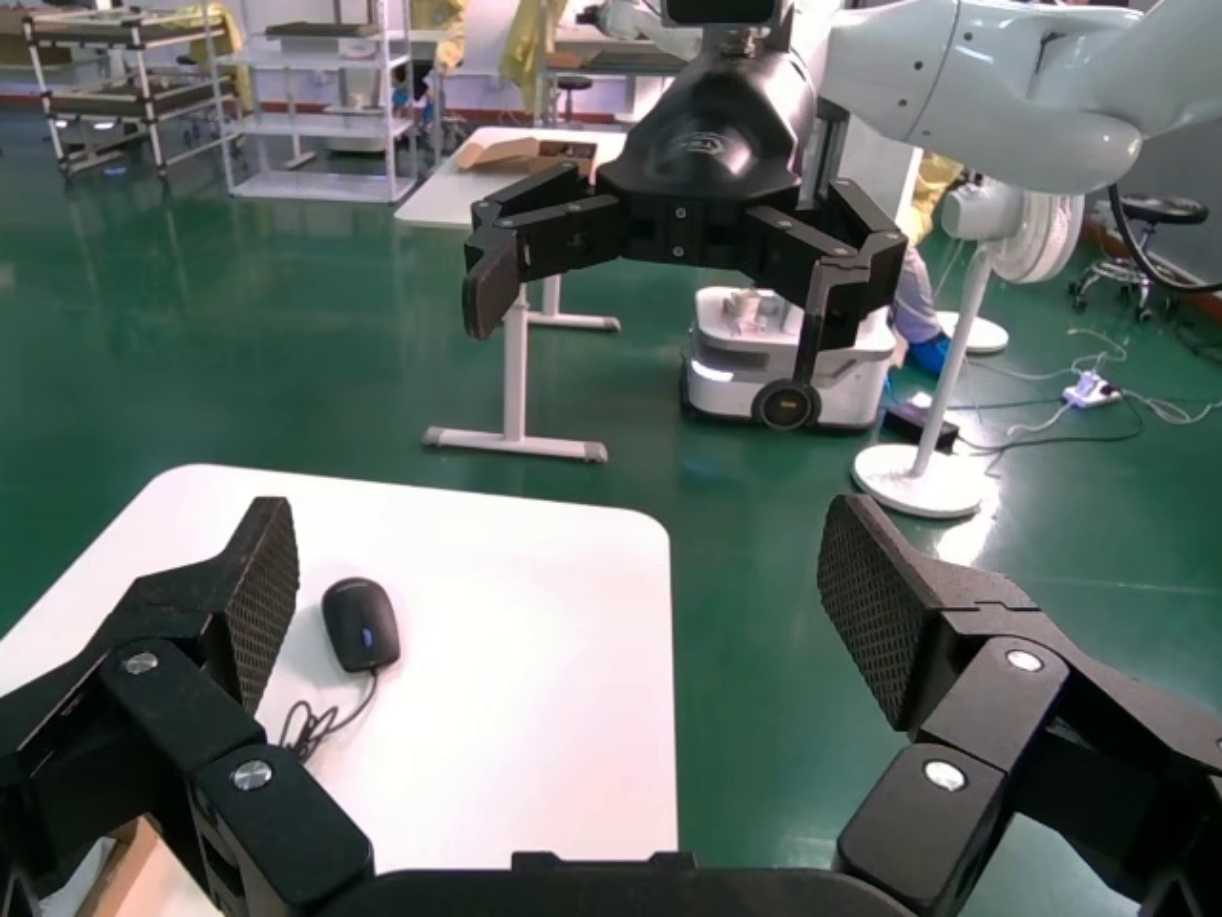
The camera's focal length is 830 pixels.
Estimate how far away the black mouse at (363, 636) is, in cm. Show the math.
True span ≈ 8.0 cm
Endpoints: (350, 580), (372, 669)
Span in pixels = √((372 − 350)² + (669 − 580)²) = 92 px
Depth = focal length × true span ÷ span in pixels = 830 × 8.0 ÷ 92 = 72.2 cm
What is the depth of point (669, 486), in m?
2.298
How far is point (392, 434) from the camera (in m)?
2.517
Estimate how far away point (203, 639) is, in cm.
11.4
